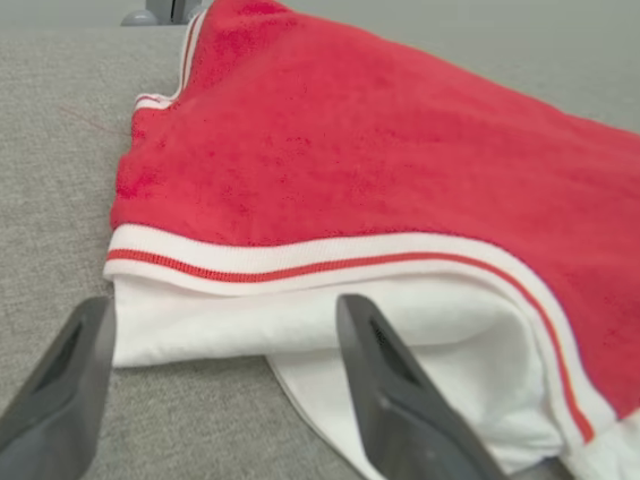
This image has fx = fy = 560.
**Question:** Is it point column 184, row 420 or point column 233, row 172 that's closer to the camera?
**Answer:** Point column 184, row 420

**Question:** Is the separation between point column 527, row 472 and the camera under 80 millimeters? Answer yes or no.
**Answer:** No

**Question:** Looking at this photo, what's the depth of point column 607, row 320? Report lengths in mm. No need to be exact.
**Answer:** 154 millimeters

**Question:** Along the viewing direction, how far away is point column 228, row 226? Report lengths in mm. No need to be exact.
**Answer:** 159 millimeters

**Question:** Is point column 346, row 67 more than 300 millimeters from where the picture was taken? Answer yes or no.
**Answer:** No

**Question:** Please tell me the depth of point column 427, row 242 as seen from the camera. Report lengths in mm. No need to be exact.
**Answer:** 150 millimeters

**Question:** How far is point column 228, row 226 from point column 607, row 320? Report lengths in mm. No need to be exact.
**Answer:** 103 millimeters

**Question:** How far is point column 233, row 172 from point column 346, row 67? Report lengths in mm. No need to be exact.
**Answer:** 56 millimeters

